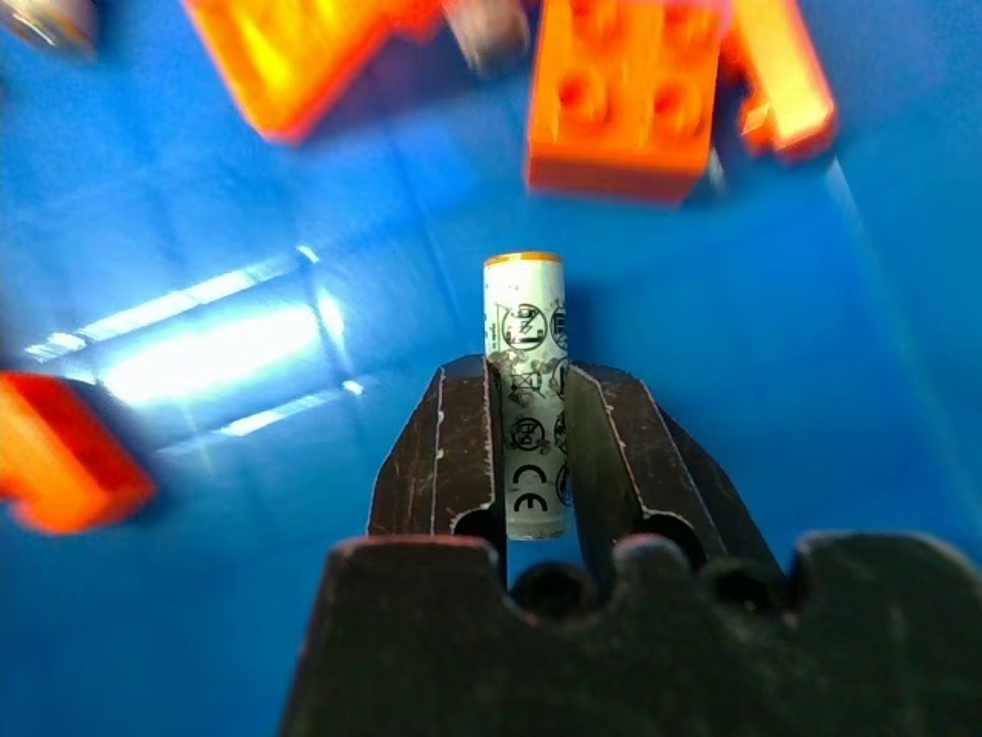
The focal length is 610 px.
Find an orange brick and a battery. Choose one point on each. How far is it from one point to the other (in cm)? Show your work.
Orange brick: at (625, 69), depth ≈ 10.5 cm
Battery: at (523, 283), depth ≈ 11.3 cm
Difference across the image ≈ 4.0 cm
Depth difference = 11.3 - 10.5 = 0.8 cm
Distance = sqrt(difference across the image^2 + depth difference^2) = sqrt(4.0^2 + 0.8^2) = 4.1 cm
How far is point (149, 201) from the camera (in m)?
0.127
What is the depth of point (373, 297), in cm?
12.4
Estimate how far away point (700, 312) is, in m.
0.120
